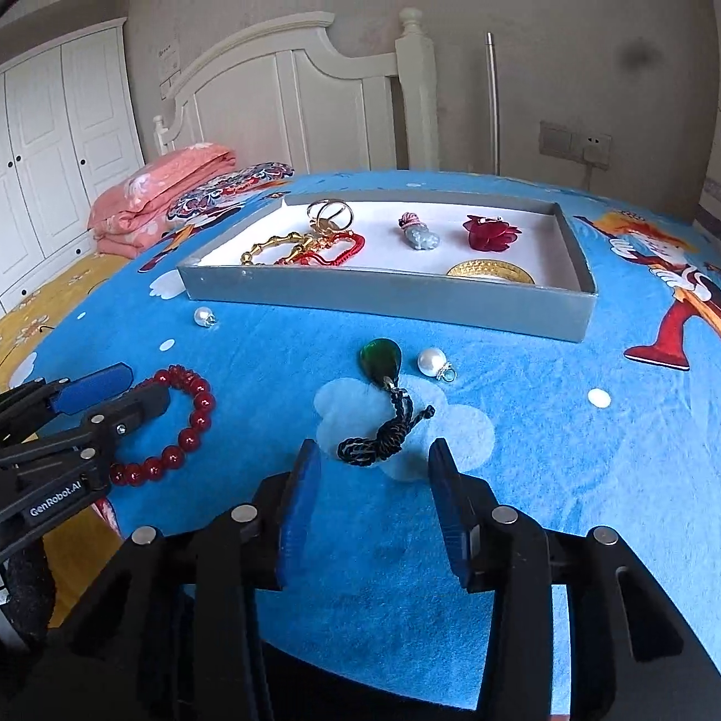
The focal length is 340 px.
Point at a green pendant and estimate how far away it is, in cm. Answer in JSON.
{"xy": [379, 356], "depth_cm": 16.7}
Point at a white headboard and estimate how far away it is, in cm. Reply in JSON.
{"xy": [272, 94], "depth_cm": 82.5}
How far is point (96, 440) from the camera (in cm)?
10.8
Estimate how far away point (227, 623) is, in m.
0.04
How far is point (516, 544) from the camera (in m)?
0.06
